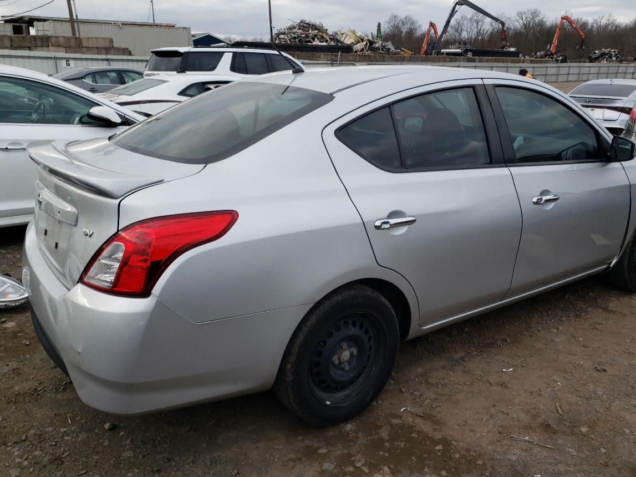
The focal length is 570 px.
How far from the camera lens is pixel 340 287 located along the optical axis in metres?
2.49

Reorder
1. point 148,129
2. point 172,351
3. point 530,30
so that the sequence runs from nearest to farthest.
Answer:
point 172,351 < point 148,129 < point 530,30

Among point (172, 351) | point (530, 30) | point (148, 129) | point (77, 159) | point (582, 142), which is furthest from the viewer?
point (530, 30)

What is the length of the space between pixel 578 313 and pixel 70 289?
338cm

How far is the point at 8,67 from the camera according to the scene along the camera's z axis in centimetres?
504

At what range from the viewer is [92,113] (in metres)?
4.51

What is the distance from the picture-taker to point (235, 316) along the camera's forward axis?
219cm

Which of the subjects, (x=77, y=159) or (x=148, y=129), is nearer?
(x=77, y=159)

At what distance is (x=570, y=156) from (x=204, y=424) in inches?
105

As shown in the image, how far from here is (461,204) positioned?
9.41ft

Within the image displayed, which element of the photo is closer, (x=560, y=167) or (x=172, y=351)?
(x=172, y=351)

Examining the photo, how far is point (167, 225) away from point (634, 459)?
90.0 inches

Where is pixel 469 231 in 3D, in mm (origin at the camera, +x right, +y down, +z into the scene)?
(776, -38, 2901)

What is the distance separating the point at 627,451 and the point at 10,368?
10.4ft

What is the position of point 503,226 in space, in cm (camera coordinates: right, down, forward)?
(99, -7, 304)

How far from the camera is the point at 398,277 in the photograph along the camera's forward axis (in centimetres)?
267

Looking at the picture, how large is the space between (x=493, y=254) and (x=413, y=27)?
76695 millimetres

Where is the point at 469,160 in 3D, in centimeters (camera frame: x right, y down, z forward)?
(82, -42, 305)

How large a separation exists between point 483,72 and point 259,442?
2.31m

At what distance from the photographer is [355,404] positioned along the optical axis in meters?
2.73

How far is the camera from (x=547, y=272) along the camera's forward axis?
136 inches

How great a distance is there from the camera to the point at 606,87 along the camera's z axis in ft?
35.7

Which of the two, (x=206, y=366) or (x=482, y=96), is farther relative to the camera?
(x=482, y=96)
